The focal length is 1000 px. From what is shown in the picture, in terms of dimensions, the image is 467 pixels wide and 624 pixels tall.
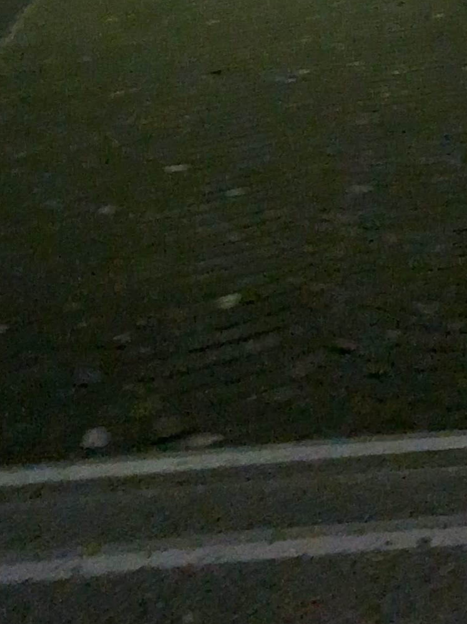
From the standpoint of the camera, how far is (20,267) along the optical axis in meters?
3.97

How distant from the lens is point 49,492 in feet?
7.99

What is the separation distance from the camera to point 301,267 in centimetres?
372

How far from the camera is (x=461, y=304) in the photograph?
11.1 feet

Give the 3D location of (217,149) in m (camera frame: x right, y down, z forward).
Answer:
(-0.08, -0.79, 4.85)

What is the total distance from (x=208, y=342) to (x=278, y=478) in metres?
1.03

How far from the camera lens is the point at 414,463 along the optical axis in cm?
241

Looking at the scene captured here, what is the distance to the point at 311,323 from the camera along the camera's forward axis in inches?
133

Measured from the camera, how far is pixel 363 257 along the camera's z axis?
3738mm

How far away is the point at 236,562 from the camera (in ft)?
6.15

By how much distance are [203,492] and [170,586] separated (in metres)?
0.46

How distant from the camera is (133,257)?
155 inches

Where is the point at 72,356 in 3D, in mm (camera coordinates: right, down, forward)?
(-538, 146, 3352)

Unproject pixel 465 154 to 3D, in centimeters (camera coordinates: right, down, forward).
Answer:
(105, -71, 450)
